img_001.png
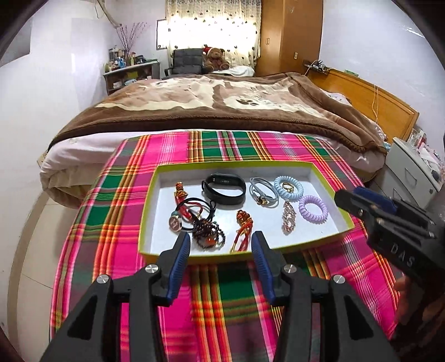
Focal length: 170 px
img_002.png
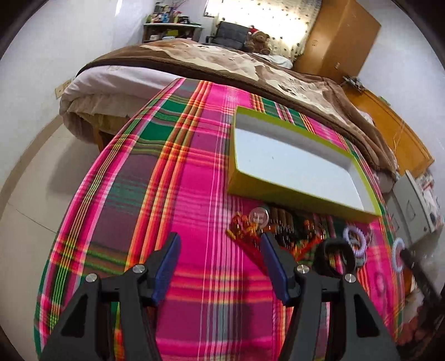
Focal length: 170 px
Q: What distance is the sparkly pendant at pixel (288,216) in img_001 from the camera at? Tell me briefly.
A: It's roughly 9.1 inches from the lens.
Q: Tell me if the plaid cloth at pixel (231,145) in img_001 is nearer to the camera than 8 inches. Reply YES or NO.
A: NO
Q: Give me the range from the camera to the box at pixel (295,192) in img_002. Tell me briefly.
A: That's 6.3 inches.
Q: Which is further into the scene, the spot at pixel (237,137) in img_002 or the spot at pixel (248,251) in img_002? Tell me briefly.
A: The spot at pixel (237,137) in img_002.
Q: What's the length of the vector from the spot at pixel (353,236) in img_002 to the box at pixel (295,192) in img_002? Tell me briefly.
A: 5.6 inches or so.
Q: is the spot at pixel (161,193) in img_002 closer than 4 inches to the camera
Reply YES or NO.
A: NO
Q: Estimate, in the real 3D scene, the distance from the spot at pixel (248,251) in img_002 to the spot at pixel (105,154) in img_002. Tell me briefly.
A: Estimated: 7.2 inches.
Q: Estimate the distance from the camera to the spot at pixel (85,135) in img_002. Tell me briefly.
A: The depth is 21.4 inches.
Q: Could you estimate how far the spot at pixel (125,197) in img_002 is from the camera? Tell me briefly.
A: 5.6 inches or so.
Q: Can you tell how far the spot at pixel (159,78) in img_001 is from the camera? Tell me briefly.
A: That's 75.0 inches.
